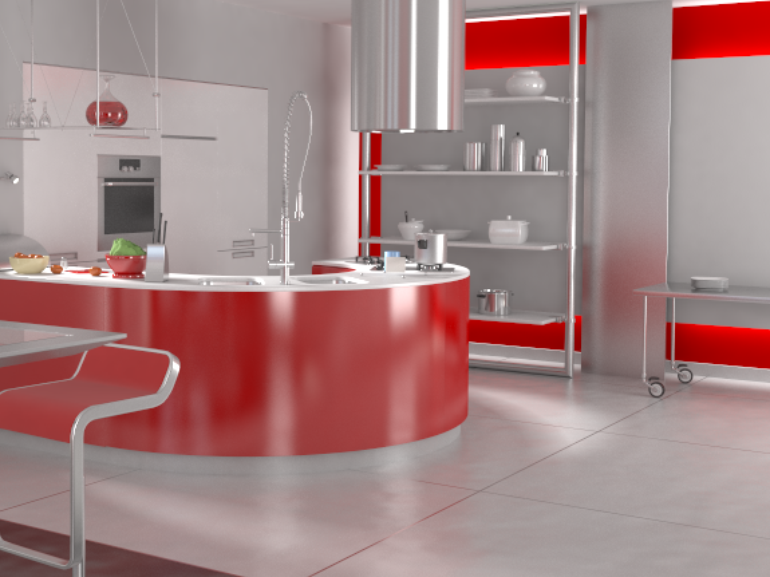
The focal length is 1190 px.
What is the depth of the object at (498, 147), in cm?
841.0
